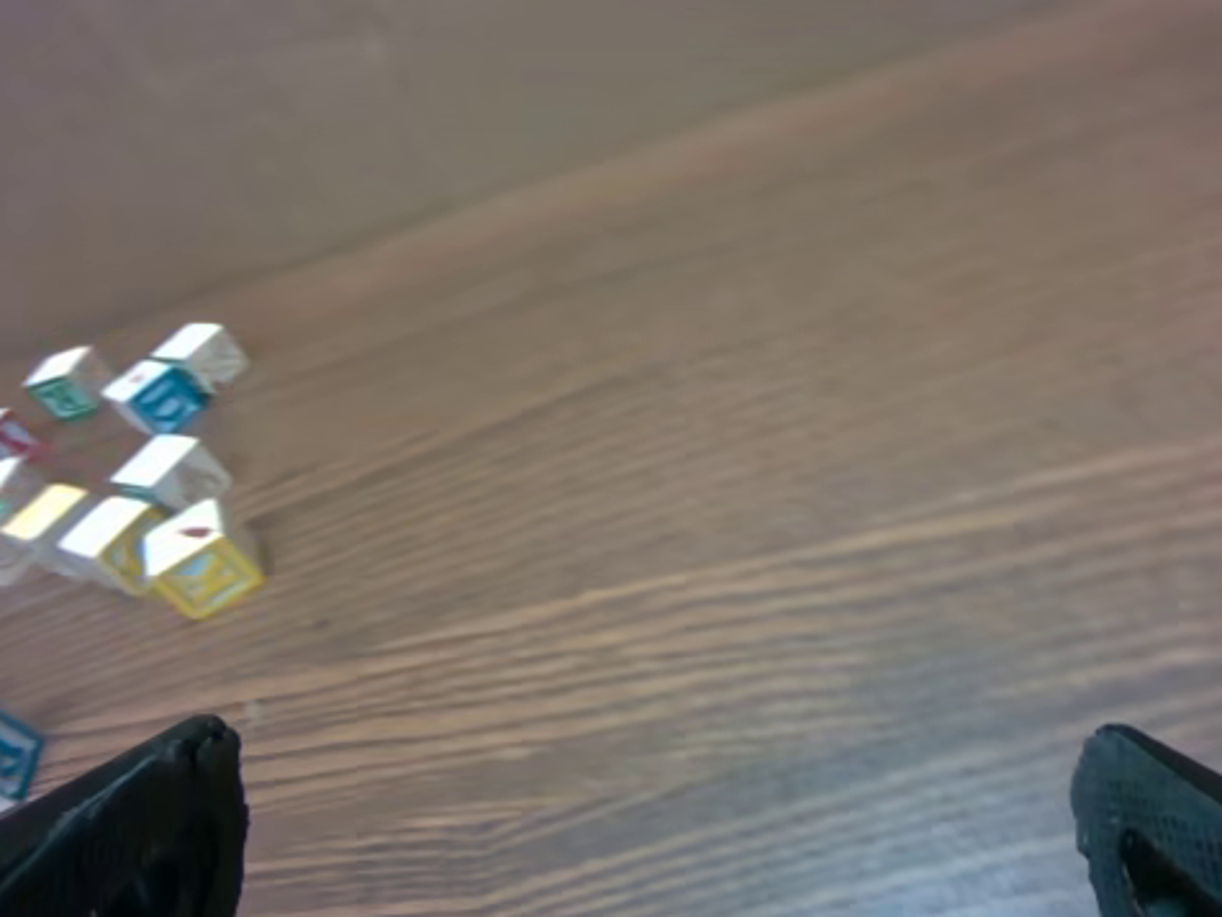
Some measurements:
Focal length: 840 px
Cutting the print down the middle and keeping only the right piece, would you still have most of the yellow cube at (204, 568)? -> no
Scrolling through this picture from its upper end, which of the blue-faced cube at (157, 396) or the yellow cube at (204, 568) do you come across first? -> the blue-faced cube
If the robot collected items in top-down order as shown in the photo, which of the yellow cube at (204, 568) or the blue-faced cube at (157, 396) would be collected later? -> the yellow cube
